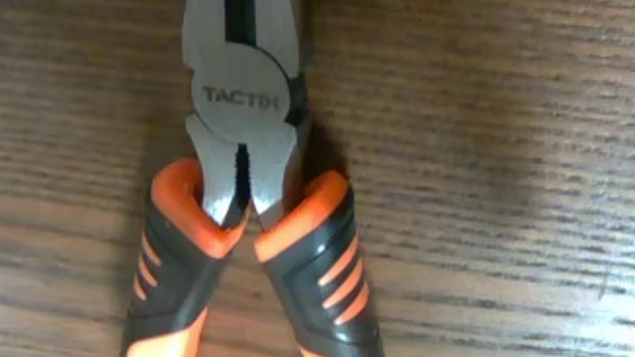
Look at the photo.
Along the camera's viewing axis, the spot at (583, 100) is 10 centimeters out.
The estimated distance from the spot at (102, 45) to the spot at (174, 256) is 4 centimeters.
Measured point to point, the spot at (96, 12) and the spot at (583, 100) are 9 centimeters apart.
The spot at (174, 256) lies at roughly 11 centimeters from the camera.
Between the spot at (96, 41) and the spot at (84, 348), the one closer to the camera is the spot at (96, 41).
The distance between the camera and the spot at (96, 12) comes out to 12 centimeters.
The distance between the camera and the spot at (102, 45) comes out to 12 centimeters.
